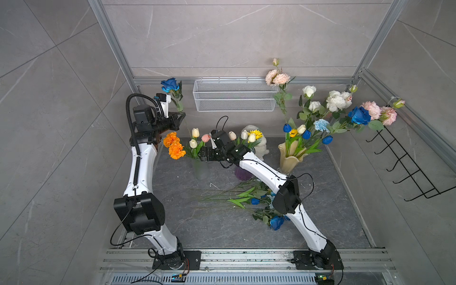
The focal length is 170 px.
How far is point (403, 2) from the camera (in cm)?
67.8
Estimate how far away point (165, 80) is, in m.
0.685
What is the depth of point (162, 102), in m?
0.661
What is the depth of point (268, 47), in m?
0.820
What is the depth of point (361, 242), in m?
0.804
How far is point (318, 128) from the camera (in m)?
0.738
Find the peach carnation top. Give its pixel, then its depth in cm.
(272, 77), 82.2 cm
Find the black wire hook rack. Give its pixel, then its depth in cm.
(428, 190), 59.0 cm
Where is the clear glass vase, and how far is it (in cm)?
(201, 169), 104.4 cm
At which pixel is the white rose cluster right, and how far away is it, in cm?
(336, 100), 73.0 cm
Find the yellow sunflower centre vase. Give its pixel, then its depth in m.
(258, 134), 0.851 m
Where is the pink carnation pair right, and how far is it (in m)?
(387, 116), 0.666 m
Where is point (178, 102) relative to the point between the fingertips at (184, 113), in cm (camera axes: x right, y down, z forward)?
-1.3, -3.6, -4.3
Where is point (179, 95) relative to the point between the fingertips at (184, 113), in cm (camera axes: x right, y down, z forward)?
-0.5, -6.3, -5.2
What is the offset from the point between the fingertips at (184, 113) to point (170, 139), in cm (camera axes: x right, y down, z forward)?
-5.2, 11.7, -3.2
